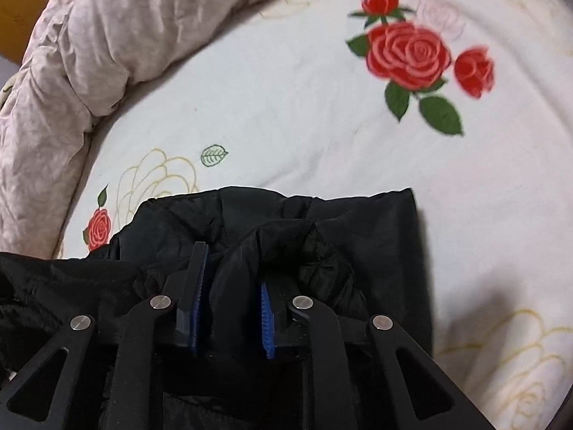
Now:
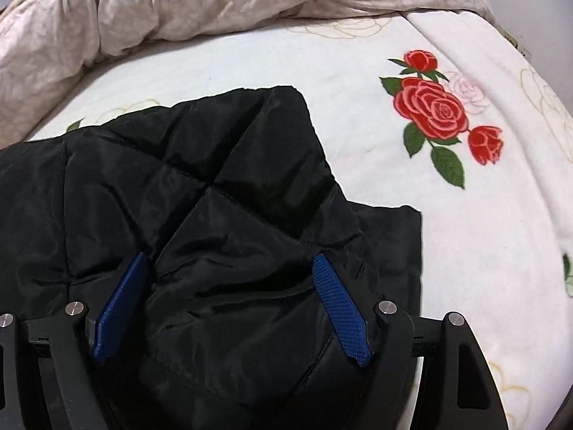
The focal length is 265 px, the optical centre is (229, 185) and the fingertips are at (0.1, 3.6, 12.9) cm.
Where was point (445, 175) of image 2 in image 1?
[440, 127]
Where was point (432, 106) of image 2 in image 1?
[407, 51]
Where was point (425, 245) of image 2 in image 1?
[432, 214]
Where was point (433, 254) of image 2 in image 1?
[442, 221]
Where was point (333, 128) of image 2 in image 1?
[317, 121]
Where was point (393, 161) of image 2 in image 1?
[382, 134]
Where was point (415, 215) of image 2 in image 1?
[401, 198]
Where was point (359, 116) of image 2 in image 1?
[338, 96]
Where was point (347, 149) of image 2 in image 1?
[336, 139]
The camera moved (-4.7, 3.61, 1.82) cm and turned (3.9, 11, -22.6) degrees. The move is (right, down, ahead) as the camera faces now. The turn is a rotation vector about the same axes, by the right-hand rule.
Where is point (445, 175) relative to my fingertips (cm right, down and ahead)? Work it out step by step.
Match in image 1: (440, 127)
Lens distortion: too large to triangulate
Estimated depth ≈ 16.9 cm
Right of the camera ≈ 18.5 cm
Down from the camera ≈ -0.8 cm
From the fingertips = (right, down, depth) - fingertips = (18.5, -0.8, 16.9) - (0.1, 3.6, 12.9) = (18.4, -4.4, 4.0) cm
Between the fingers? no
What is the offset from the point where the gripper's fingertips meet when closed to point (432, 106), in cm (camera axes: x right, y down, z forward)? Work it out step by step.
Match in image 1: (407, 51)
Lens distortion: too large to triangulate
Estimated depth ≈ 20.3 cm
Right of the camera ≈ 20.9 cm
Down from the camera ≈ -8.2 cm
From the fingertips = (right, down, depth) - fingertips = (20.9, -8.2, 20.3) - (0.1, 3.6, 12.9) = (20.8, -11.8, 7.4) cm
Between the fingers? no
